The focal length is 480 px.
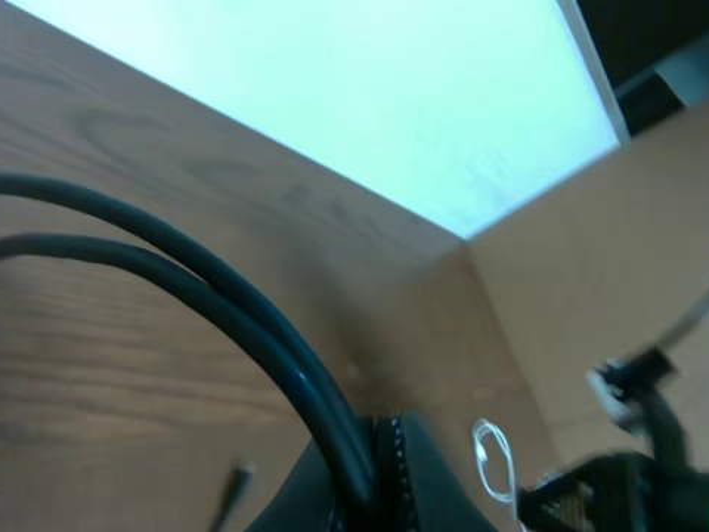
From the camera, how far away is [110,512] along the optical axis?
0.27 m

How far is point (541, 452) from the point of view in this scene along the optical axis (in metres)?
0.78

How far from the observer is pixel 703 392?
28.83 inches

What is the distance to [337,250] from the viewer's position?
0.61m

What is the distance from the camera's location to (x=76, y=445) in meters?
0.27

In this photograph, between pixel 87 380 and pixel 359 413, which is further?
pixel 359 413

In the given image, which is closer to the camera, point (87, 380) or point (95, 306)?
point (87, 380)

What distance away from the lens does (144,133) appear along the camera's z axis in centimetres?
44.3

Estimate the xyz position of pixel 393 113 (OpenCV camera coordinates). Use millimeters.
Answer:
(54, -208, 650)

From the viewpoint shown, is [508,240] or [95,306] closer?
[95,306]

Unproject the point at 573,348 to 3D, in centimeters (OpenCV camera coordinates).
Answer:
(40.5, 15.1, 86.5)

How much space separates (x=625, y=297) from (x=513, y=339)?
217 mm

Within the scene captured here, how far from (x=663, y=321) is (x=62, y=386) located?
0.85m

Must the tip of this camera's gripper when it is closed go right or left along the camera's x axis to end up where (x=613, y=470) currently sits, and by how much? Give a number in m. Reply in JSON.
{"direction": "right", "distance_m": 0.148}

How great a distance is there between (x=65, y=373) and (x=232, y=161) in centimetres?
30.1

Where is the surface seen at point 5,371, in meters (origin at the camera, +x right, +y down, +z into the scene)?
(-0.188, 0.057, 0.265)

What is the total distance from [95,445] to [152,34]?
368mm

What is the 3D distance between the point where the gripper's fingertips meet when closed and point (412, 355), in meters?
0.54

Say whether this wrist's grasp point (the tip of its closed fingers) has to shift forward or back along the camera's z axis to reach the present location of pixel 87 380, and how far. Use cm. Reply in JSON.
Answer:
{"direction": "forward", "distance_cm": 20.0}

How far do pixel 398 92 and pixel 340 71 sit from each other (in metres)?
0.09

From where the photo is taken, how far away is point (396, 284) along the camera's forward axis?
0.69 metres

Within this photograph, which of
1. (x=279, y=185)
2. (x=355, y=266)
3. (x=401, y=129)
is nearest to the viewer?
(x=279, y=185)

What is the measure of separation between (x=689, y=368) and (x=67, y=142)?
2.920ft

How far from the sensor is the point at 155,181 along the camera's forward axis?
42.5cm

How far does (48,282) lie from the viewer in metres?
0.31

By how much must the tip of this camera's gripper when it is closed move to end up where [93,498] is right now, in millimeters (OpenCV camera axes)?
(-145, 93, 170)

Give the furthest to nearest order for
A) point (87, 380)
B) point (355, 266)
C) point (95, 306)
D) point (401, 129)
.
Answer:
point (401, 129)
point (355, 266)
point (95, 306)
point (87, 380)
